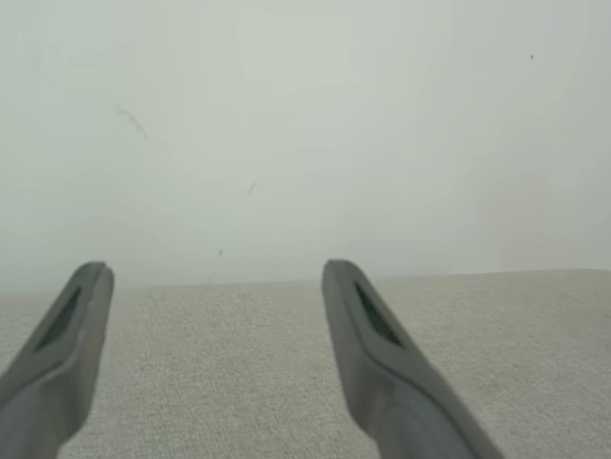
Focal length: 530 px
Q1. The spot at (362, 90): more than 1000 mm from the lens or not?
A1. No.

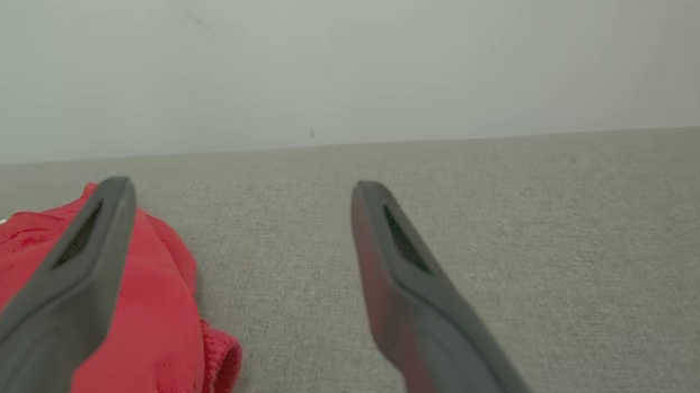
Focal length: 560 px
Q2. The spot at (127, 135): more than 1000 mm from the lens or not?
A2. No.

